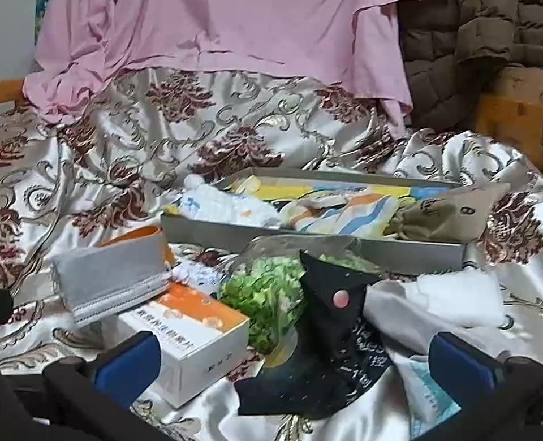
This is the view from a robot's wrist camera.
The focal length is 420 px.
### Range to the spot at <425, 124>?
Close to 90.5 cm.

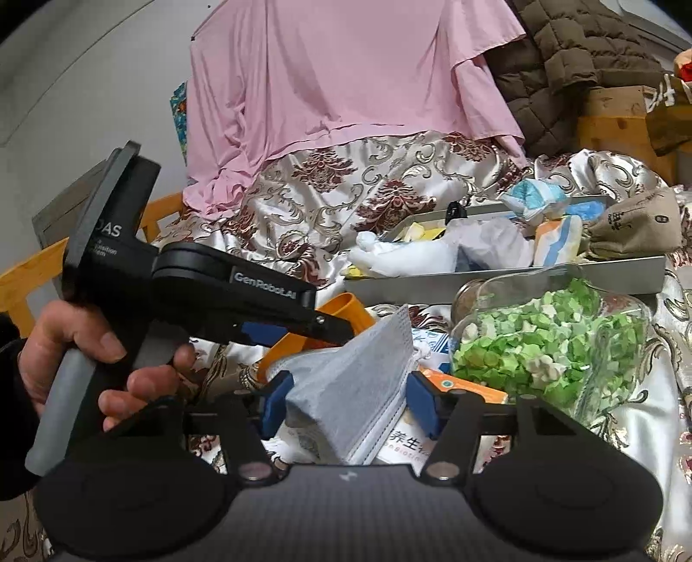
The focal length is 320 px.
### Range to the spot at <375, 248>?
Close to 39.1 cm.

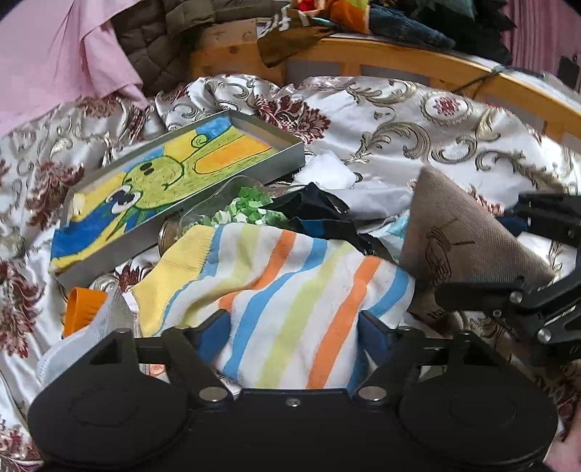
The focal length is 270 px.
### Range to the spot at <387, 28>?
Close to 36.7 cm.

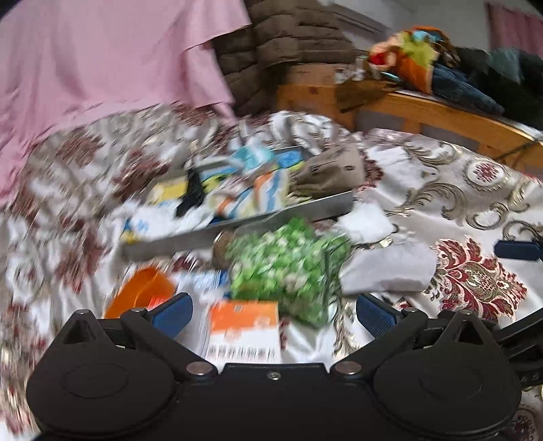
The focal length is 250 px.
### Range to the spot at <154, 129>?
Close to 59.2 cm.

